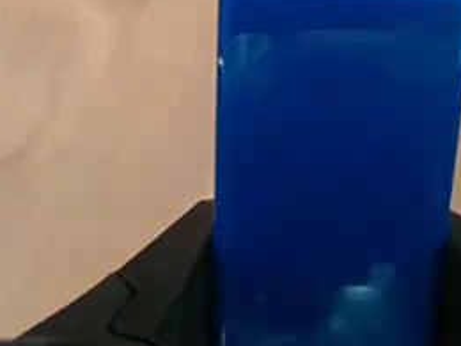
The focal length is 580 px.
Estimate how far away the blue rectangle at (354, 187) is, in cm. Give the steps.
Actual size ≈ 3.4 cm
Opposite edges: (216, 182), (450, 191)
Size in the image = sqrt((450 - 216)^2 + (191 - 182)^2) = 234 px
Distance from the camera = focal length * actual size / size in the image = 580 * 3.4 / 234 = 8.4 cm
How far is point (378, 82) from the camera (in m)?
0.080
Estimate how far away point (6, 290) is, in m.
0.151
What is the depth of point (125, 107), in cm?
17.8
